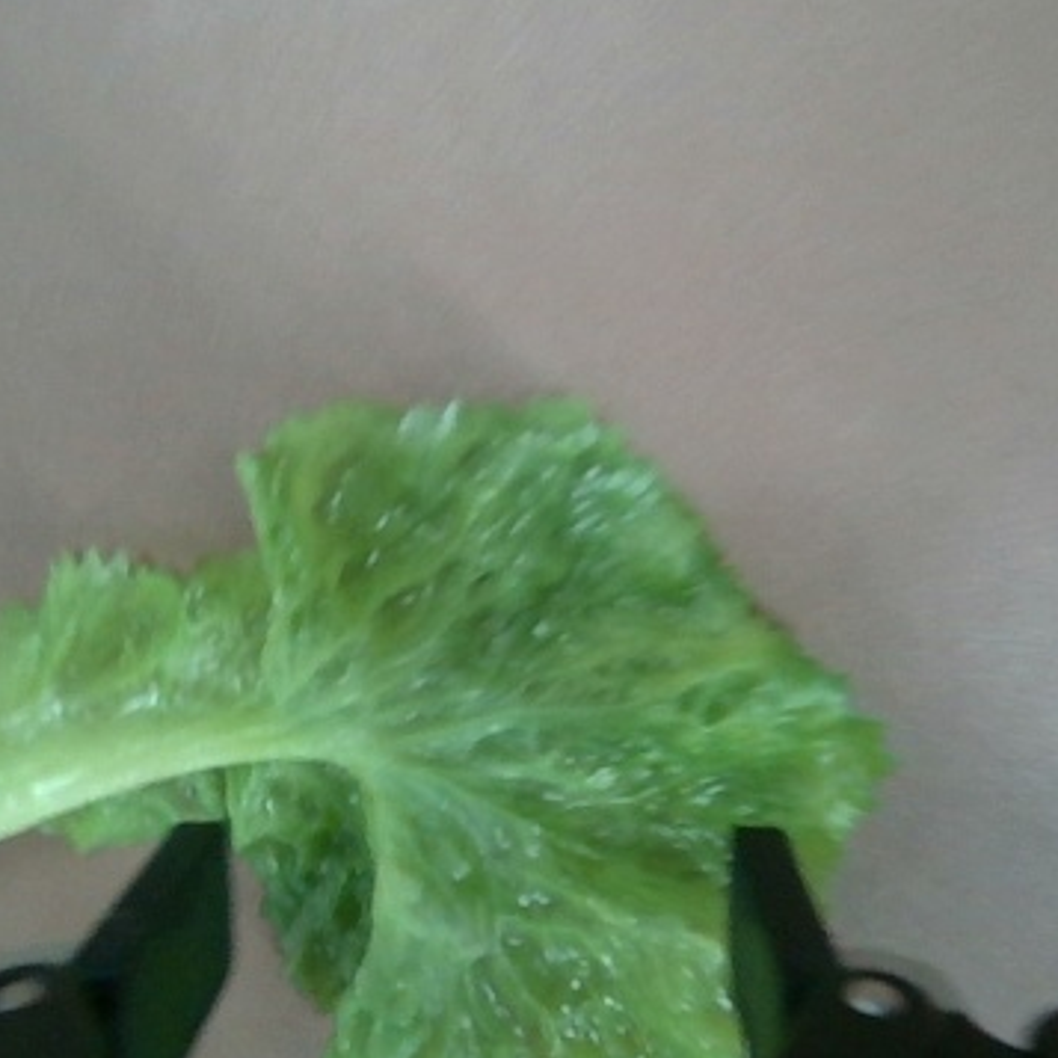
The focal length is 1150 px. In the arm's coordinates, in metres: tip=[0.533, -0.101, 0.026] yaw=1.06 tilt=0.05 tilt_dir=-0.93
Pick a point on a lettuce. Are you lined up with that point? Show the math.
Lettuce: at (484, 706)
Spot straight below the gripper: (486, 860)
Error right in the picture ≈ 0.000 m
Error up in the picture ≈ 0.024 m
Picture right, in the arm's axes = (cos(yaw), sin(yaw)) = (cos(1.06), sin(1.06)) = (0.489, 0.872)
Picture up, in the arm's axes = (-sin(yaw), cos(yaw)) = (-0.872, 0.489)
Move = error right × picture right + error up × picture up = 0.000 × (0.489, 0.872) + 0.024 × (-0.872, 0.489) = (-0.021, 0.012) m
Target = tip + move = (0.533, -0.101) + (-0.021, 0.012) = (0.512, -0.089) m
Length of the move = √((-0.021)² + 0.012²) = 0.024 m
Lined up (within 0.02 m)? 0.024 ≥ 0.02, so no
